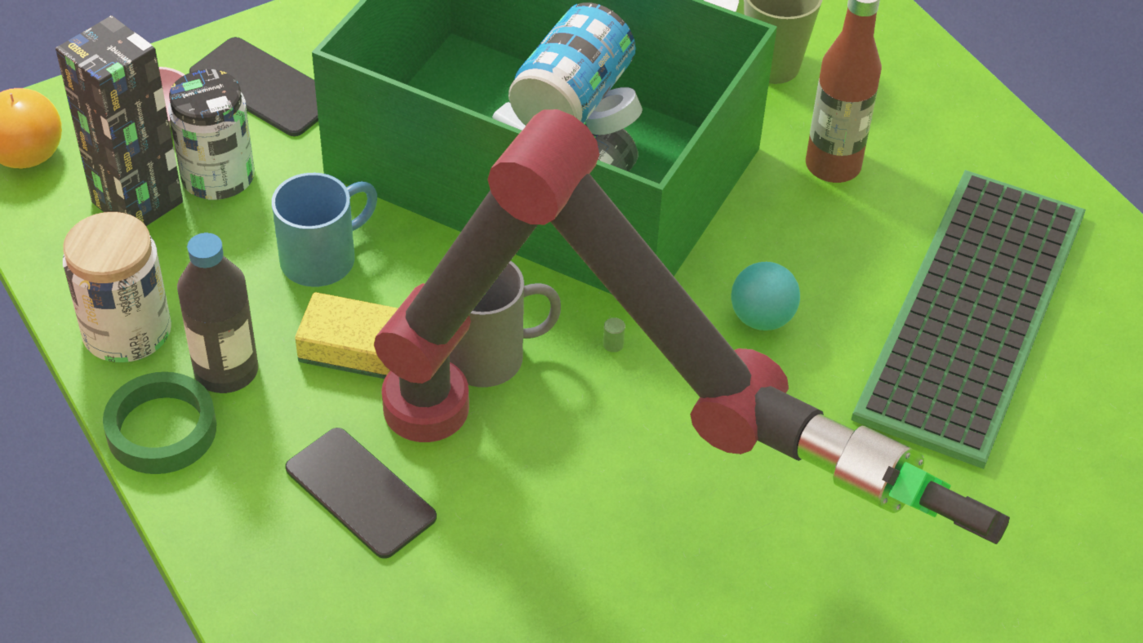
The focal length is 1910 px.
depth from camera for the spot at pixel 254,614
(Unit: meters)
Answer: I'd say 1.65 m.
Find the distance between the box at 121,121 and the camera. (Unit: meters)
Answer: 1.82 m, roughly.
what is distance of the keyboard at 970,319 to the camera
(Unit: meters)
Answer: Approximately 1.87 m.
Now find how far the spot at pixel 467,129 is from the spot at pixel 568,241. (Unit: meters)
Answer: Around 0.37 m.
I'm trying to figure out how much farther back the jar at 211,134 is than the spot at pixel 568,241. Any idea in meters?
Answer: The jar at 211,134 sits 0.39 m further back.
At what distance from the camera does the spot at pixel 467,129 appear in meters?
Answer: The depth is 1.83 m.
Work out how far the spot at pixel 867,406 is from the camera's viewpoint. (Unit: meters)
Answer: Somewhere near 1.79 m.
Along the viewing direction, how far away is the spot at pixel 245,94 in meters?
Answer: Its depth is about 2.05 m.
